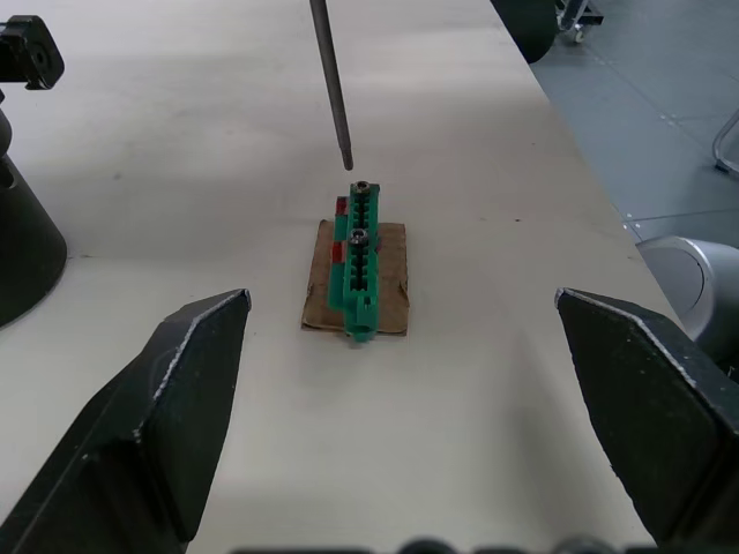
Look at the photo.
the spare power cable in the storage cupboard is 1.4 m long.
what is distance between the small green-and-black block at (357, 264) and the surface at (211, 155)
It's about 8.5 cm.

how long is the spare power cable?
the spare power cable is 1.4 m long.

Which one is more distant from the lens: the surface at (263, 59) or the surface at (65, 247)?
The surface at (263, 59) sits farther back.

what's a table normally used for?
it's used for putting things on so you can work at a handy height.

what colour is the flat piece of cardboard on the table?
the cardboard is brown.

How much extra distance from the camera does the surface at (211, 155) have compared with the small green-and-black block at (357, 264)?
Around 5.0 cm, I think.

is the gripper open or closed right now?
it's open

